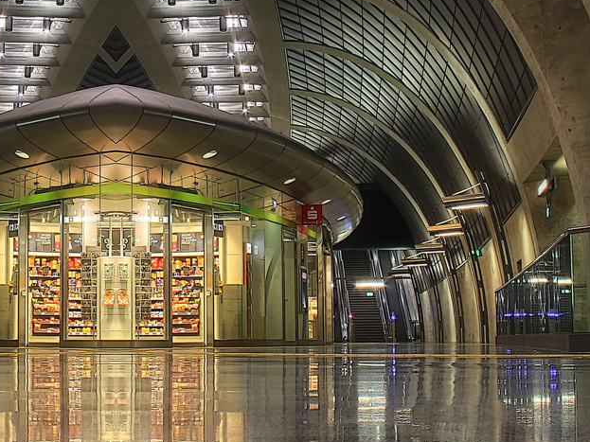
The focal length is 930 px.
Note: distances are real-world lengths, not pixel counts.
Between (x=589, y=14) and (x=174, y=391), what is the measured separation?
55.2 feet

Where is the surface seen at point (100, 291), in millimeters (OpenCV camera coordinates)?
(-5187, 1889, 24446)

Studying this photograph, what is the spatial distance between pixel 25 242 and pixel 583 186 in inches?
554

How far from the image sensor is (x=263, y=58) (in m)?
43.5

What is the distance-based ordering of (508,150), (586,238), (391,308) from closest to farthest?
(586,238) → (508,150) → (391,308)

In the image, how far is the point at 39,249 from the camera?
81.8 feet

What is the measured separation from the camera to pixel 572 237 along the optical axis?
16.1 metres

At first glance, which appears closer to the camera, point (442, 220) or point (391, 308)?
point (442, 220)

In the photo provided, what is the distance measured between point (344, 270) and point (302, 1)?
29174mm

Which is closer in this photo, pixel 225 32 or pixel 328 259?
pixel 328 259

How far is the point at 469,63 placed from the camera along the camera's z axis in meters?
31.3

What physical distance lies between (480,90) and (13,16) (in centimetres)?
2107

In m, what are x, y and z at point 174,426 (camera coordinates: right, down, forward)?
(-0.32, 0.54, 2.42)

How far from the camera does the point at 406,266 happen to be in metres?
61.3

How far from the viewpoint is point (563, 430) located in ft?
8.00

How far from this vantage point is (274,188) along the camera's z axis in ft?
89.0

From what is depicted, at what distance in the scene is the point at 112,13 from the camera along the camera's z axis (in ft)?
137

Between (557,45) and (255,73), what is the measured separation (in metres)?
27.1

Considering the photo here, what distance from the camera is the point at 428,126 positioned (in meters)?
42.4

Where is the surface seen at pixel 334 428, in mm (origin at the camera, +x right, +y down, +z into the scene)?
(100, 544, 2473)

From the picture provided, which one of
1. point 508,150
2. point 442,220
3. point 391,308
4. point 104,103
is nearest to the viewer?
point 104,103

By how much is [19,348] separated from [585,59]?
47.4 feet

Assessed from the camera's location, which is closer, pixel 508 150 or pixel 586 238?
pixel 586 238
